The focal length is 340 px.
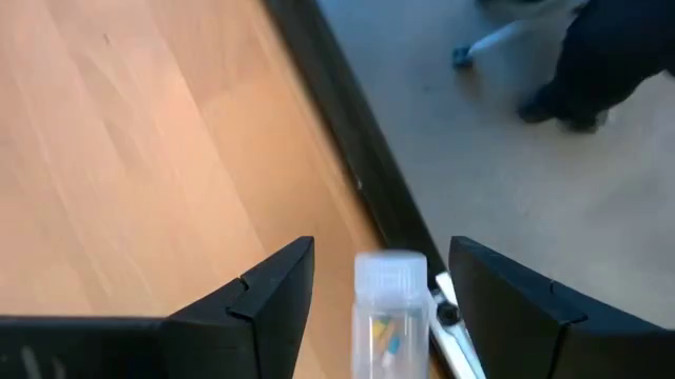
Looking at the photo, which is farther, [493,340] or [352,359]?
[352,359]

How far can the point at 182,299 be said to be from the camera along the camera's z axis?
17.5 cm

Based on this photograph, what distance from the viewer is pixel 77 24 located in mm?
175

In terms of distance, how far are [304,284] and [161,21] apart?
163 mm

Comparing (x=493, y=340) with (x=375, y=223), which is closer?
(x=493, y=340)

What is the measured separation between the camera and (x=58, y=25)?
17.5 centimetres

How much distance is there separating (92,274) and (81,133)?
0.241 feet

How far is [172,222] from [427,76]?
0.152m

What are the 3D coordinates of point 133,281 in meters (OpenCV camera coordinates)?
(-0.107, 0.046, 0.175)

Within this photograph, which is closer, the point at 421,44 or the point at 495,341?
the point at 495,341

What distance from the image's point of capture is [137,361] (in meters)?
0.036

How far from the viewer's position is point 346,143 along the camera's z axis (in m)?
0.173

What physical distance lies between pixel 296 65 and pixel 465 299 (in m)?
0.138

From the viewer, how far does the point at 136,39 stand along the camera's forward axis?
17.5cm

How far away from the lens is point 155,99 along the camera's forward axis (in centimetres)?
17.5

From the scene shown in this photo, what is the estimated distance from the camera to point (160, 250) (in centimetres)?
17.5

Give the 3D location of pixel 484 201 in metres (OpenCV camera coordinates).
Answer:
(0.072, 0.004, 0.170)
